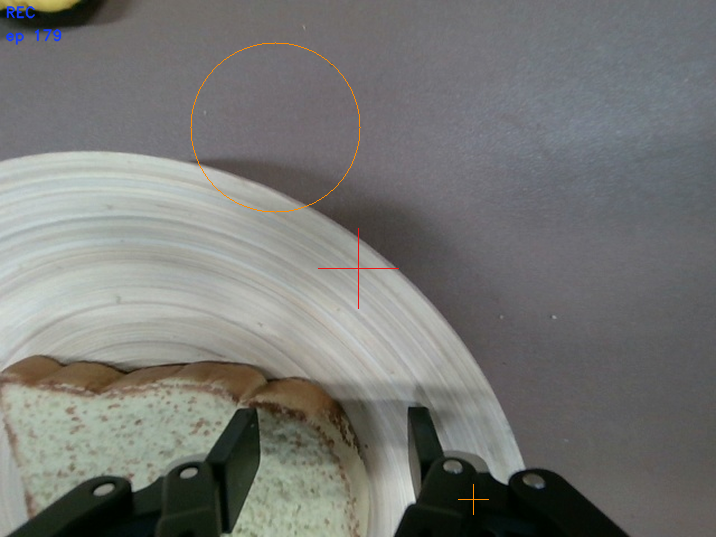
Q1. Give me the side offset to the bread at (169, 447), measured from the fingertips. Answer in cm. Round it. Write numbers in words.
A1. six centimetres left

